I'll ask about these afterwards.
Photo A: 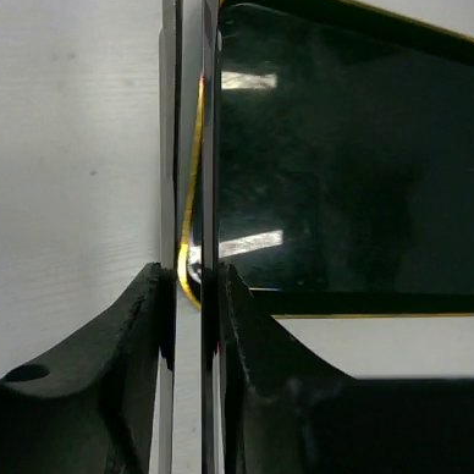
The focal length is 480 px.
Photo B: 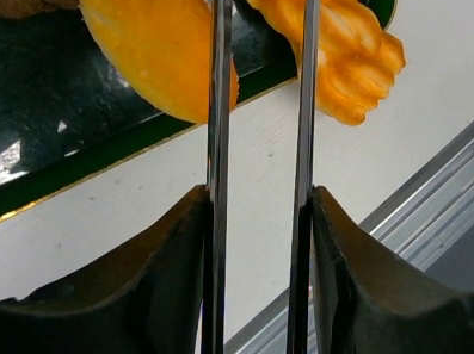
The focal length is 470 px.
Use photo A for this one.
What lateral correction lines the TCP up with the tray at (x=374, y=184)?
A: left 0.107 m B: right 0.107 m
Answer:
B
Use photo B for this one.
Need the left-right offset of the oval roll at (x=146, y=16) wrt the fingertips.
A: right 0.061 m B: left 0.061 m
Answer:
B
